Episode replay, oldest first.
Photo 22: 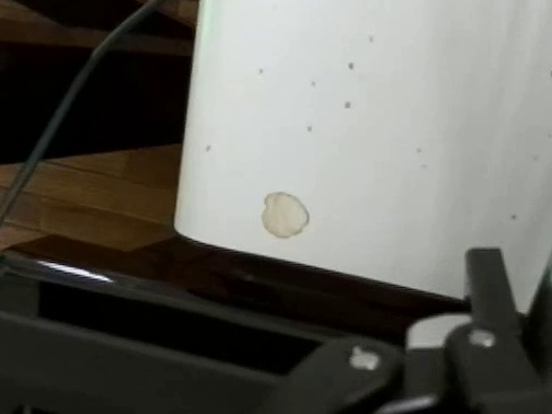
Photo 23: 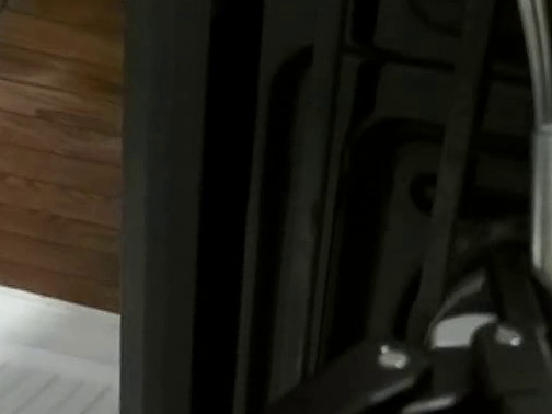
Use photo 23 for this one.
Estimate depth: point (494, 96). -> Depth: 29.5 cm.
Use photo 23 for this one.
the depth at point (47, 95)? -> Close to 145.5 cm.
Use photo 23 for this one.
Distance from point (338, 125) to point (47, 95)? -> It comes to 120.8 cm.
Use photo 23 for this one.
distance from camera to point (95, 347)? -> Somewhere near 152.3 cm.
